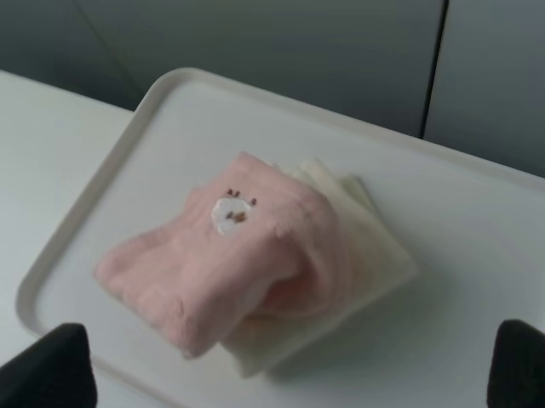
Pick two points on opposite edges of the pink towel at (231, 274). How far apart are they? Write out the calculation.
Real span ≈ 12.5 cm
Edges: (158, 329), (328, 202)
Apparent span = √((328 - 158)² + (329 - 202)²) = 212 px
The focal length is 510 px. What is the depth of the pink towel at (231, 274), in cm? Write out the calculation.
Distance = focal length · real span / apparent span = 510 · 12.5 / 212 = 30.1 cm
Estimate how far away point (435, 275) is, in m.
0.371
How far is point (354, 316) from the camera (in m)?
0.369
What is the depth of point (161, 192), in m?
0.438
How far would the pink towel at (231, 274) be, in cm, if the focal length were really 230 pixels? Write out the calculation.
Distance = focal length · real span / apparent span = 230 · 12.5 / 212 = 13.6 cm
